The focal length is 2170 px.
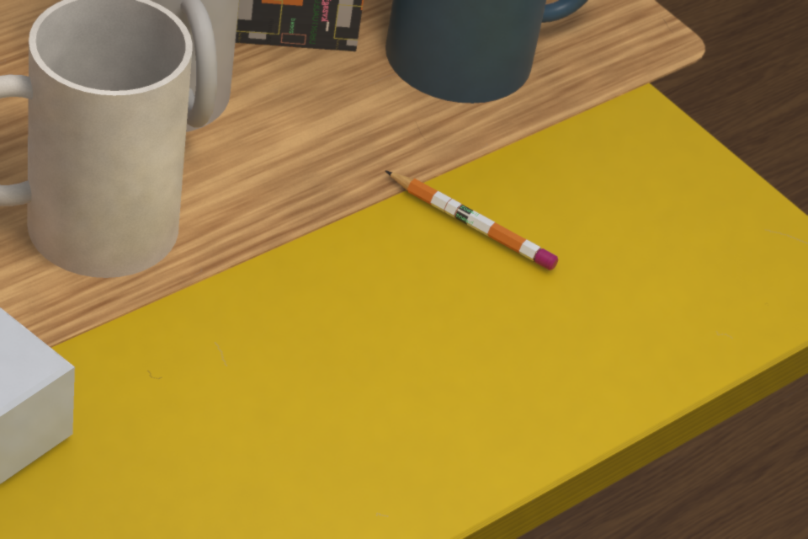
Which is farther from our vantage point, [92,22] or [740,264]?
[740,264]

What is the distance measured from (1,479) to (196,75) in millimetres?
226

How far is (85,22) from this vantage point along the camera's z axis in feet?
3.263

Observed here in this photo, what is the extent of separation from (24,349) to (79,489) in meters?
0.065

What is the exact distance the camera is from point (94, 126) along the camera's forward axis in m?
0.952

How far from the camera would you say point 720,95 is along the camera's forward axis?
7.778 feet

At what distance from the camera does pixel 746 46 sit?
2.440m

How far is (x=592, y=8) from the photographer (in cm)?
121.6

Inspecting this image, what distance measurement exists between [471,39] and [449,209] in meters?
0.097

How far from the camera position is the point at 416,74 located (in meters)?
1.139

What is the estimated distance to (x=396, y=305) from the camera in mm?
1031

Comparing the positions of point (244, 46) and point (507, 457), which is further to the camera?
point (244, 46)

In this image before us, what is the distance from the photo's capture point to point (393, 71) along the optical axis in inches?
45.42

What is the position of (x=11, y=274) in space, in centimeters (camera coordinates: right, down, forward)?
(-18.3, 0.2, 101.2)

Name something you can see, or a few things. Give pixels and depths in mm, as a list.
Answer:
- pencil (477, 221): 1068 mm

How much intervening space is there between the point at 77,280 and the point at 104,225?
36 millimetres

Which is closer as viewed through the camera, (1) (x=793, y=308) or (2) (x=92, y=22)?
(2) (x=92, y=22)

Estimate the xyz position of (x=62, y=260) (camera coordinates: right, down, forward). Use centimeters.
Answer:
(-16.0, -0.4, 101.5)
